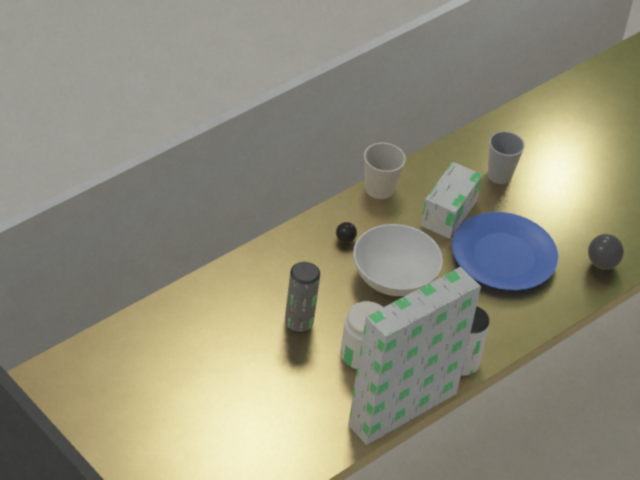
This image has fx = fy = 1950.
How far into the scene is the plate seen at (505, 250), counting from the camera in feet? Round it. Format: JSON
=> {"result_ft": 12}
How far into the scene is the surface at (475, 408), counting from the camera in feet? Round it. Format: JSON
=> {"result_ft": 14}
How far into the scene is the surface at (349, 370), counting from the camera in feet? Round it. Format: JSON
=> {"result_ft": 11}
